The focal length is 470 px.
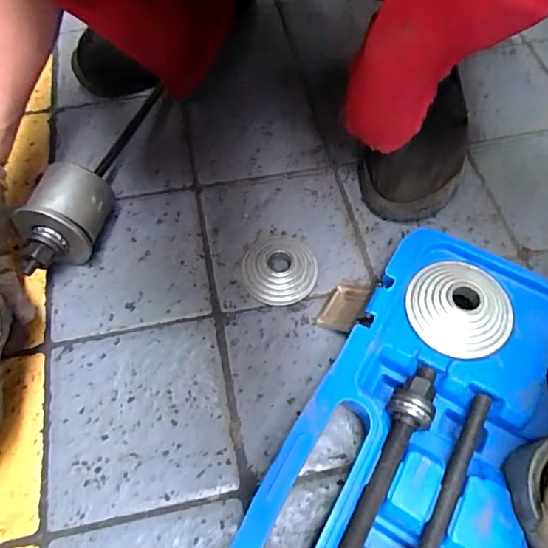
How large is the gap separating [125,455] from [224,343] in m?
0.12

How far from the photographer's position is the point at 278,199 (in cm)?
50.7

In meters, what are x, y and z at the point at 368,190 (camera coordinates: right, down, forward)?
(0.100, -0.088, 0.494)

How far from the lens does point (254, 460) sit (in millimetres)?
385

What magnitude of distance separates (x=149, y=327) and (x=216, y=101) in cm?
30.7

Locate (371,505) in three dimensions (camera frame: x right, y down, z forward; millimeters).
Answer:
(68, 161, 328)

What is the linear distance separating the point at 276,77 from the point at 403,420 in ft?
1.49

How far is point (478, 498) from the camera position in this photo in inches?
12.96

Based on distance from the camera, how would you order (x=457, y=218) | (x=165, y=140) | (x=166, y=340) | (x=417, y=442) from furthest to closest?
(x=165, y=140), (x=457, y=218), (x=166, y=340), (x=417, y=442)

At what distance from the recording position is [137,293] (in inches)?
17.98

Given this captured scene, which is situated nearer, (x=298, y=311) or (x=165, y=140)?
(x=298, y=311)

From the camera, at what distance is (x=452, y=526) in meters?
0.32

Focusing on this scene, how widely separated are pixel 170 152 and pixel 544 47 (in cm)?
51.0

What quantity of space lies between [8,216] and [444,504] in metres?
0.43

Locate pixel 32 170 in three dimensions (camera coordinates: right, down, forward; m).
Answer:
(-0.269, -0.115, 0.526)

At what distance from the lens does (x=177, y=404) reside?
40.5 cm

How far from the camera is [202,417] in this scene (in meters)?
0.40

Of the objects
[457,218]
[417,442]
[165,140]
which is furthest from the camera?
[165,140]

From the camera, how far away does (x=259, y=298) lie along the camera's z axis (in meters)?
0.45

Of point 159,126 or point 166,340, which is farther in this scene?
point 159,126

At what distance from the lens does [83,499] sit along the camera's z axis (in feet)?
1.22

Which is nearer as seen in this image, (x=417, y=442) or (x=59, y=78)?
(x=417, y=442)

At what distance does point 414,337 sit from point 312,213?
180 mm
